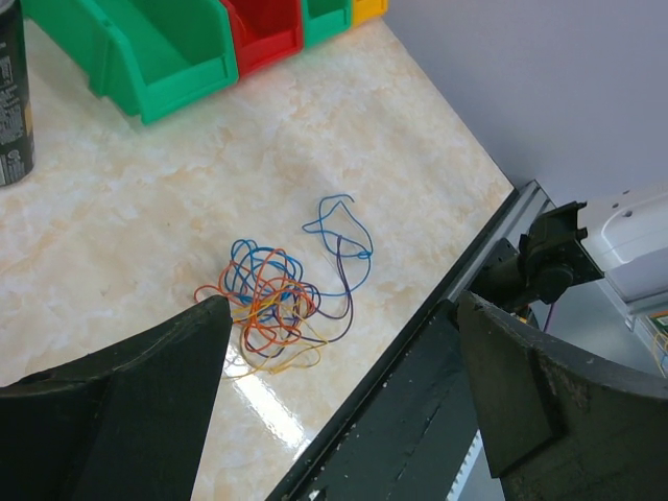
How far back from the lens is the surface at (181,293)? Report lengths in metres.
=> 0.332
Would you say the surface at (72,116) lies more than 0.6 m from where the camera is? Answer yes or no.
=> No
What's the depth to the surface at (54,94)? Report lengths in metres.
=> 0.341
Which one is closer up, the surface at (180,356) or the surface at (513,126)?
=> surface at (180,356)
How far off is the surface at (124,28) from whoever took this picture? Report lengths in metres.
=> 0.403
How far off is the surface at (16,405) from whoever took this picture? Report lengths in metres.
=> 0.053
